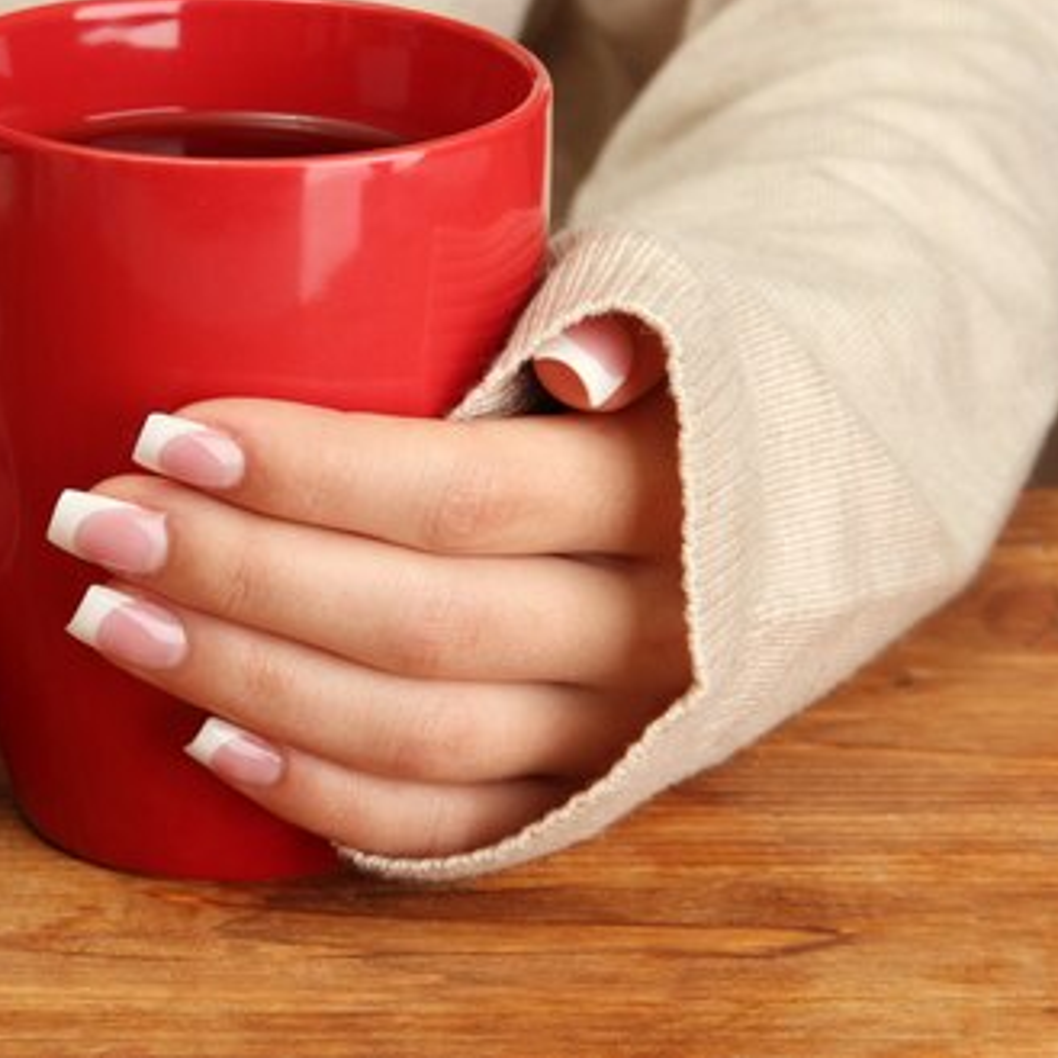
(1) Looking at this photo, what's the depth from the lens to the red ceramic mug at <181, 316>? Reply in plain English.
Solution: The camera is separated from the red ceramic mug at <181, 316> by 48.7 cm.
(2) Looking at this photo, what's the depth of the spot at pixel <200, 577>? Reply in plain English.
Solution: The camera is separated from the spot at pixel <200, 577> by 49.6 cm.
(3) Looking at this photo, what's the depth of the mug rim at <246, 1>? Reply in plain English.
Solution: The camera is separated from the mug rim at <246, 1> by 54.5 cm.
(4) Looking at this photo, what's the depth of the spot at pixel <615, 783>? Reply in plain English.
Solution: The camera is separated from the spot at pixel <615, 783> by 51.6 cm.
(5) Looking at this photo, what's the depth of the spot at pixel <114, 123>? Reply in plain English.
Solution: The camera is separated from the spot at pixel <114, 123> by 54.8 cm.
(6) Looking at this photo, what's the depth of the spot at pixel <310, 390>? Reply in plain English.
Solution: The camera is separated from the spot at pixel <310, 390> by 49.5 cm.
